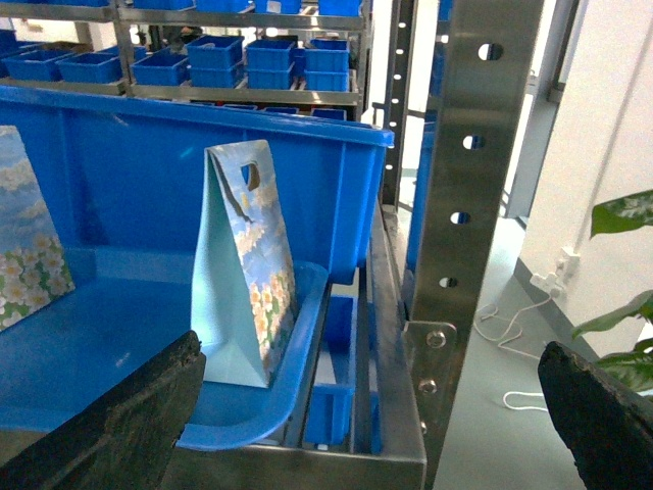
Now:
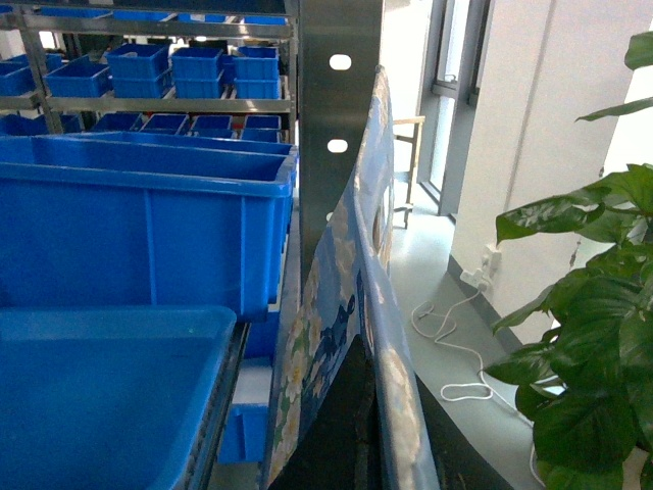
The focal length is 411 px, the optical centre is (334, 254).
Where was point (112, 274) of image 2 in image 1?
hidden
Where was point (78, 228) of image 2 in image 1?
[175, 169]
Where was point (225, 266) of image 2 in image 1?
[318, 220]
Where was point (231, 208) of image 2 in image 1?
[329, 156]
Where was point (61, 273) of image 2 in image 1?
[155, 215]
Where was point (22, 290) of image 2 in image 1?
[118, 231]
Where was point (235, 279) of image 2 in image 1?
[326, 234]
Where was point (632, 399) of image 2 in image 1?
out of view
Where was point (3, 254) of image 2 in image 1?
[104, 193]
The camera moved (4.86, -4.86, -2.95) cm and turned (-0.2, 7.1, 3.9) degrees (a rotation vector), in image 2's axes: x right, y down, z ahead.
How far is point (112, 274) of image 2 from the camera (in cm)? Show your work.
Same point in image 1: hidden, so can't triangulate
Estimated depth ≈ 44.2 cm
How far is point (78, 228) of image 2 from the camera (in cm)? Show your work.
Same point in image 1: (175, 169)
Lens distortion: small
Without the rotation = (175, 169) rotated by (0.2, -7.1, -3.9) degrees = (107, 176)
Parallax in y = 176 − 228 = -52 px
Pixels from centre = 176 − 254 = -78 px
Depth = (focal length × move down − pixels from centre × move ahead) ÷ parallax = (411 × (-4.86) − (-78) × (-2.95)) ÷ (-52) = (-1997.46 − 230.1) ÷ (-52) = -2227.56 ÷ (-52) = 42.8 cm
